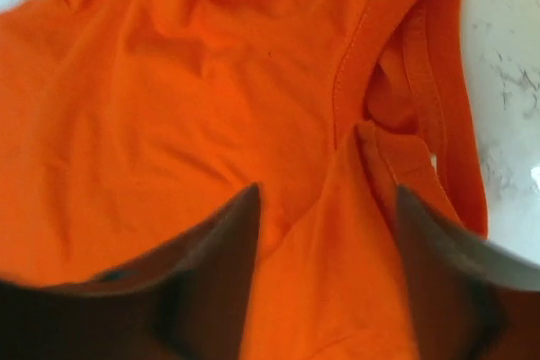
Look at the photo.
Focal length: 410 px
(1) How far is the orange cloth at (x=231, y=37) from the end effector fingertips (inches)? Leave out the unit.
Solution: 5.0
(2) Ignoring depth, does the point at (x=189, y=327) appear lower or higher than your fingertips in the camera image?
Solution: lower
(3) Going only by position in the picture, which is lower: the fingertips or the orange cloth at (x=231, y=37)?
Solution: the fingertips
